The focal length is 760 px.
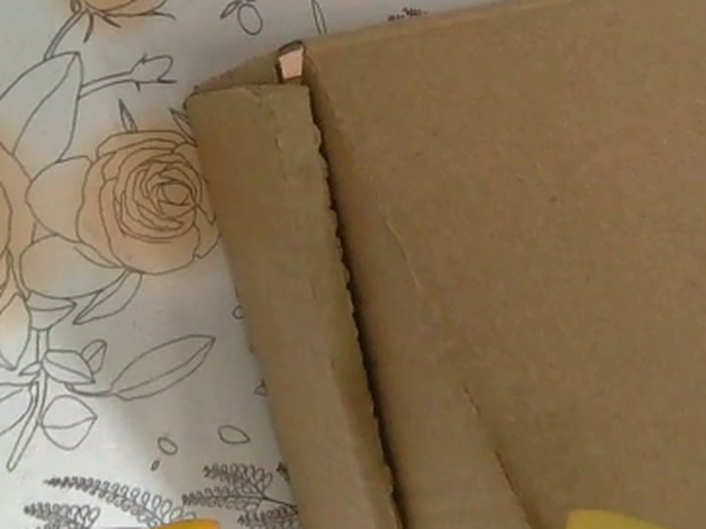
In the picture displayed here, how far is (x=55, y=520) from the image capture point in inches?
5.33

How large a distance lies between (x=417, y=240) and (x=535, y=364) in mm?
25

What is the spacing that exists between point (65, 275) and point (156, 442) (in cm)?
3.6

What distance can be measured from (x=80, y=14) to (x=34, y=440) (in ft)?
0.239

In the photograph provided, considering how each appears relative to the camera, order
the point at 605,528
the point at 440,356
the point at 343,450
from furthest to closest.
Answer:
the point at 343,450, the point at 440,356, the point at 605,528

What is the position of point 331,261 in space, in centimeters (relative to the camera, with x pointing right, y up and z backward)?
(-0.3, 0.0, -11.5)

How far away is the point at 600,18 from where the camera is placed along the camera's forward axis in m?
0.132

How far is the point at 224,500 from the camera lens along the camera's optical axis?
0.497ft

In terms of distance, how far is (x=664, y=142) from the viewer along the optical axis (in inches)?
5.07

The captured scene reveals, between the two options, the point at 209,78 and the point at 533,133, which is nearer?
the point at 533,133

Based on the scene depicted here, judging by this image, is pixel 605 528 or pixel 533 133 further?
pixel 533 133

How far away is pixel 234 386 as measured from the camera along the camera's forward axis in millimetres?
150

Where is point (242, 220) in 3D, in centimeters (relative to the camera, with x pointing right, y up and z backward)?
(-1.9, 0.7, -13.0)

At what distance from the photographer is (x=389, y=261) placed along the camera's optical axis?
0.353 ft

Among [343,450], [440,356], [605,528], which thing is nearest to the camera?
[605,528]

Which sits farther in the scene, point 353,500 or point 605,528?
point 353,500

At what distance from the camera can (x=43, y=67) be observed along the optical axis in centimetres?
12.6

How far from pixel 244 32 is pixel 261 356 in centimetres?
6.1

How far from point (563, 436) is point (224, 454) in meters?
0.072

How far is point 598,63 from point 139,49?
79 mm

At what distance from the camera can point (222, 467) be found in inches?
5.92

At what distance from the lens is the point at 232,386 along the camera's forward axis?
5.89 inches

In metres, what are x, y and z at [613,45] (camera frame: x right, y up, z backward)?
(0.046, 0.038, -0.131)
